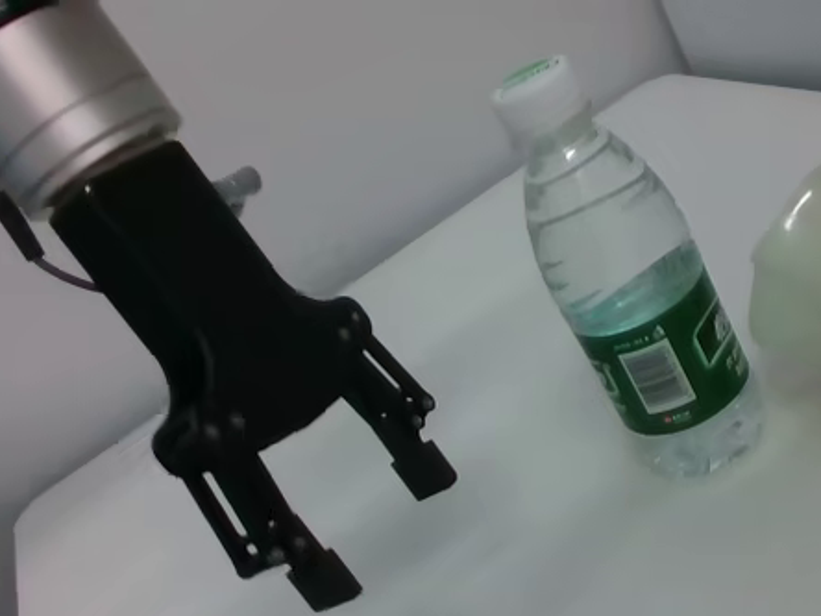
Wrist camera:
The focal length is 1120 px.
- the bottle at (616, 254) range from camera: 42cm
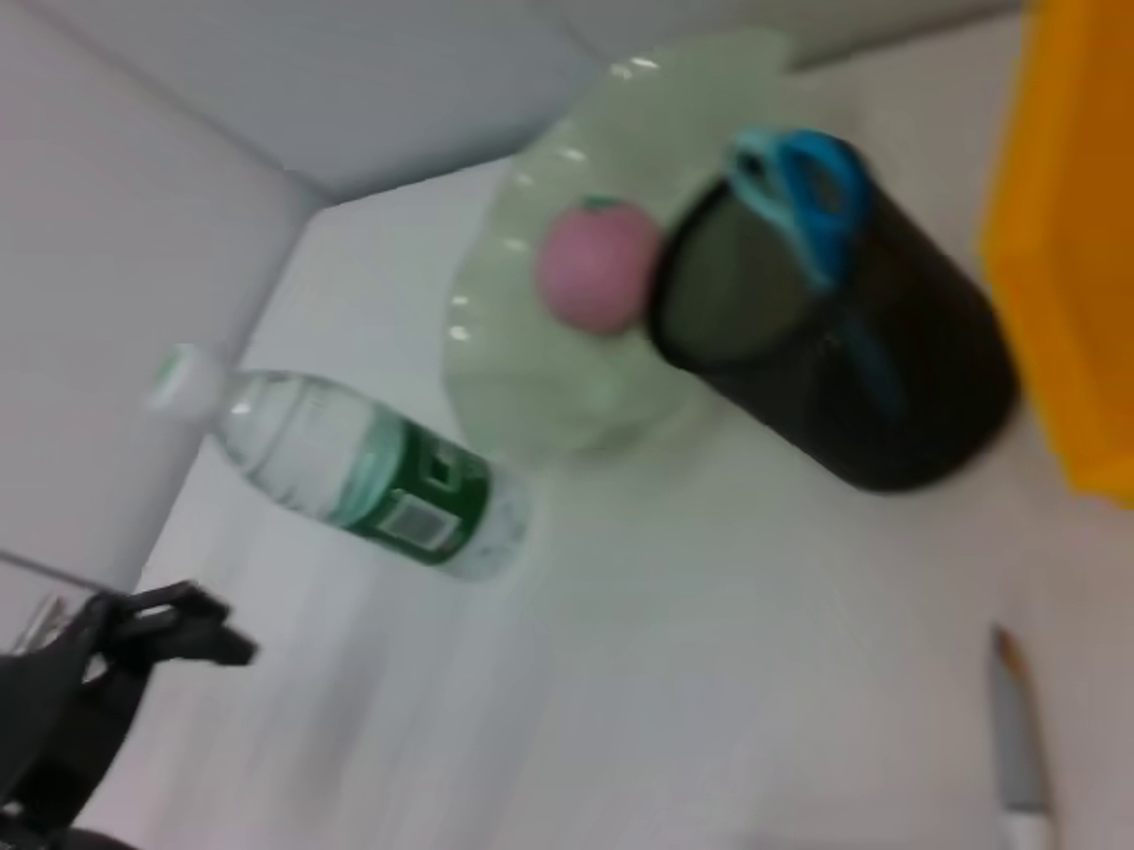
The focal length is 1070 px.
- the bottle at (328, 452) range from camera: 45cm
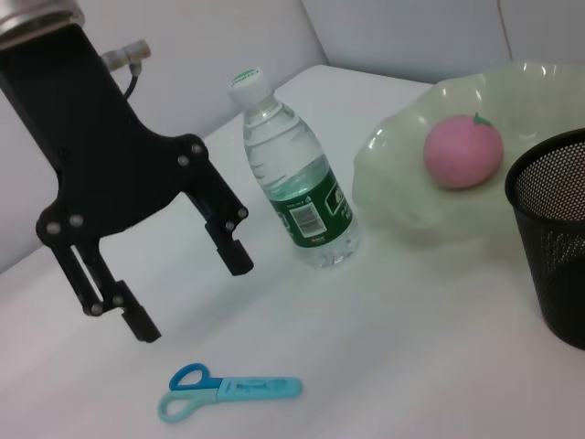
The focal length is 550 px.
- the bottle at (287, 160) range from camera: 43cm
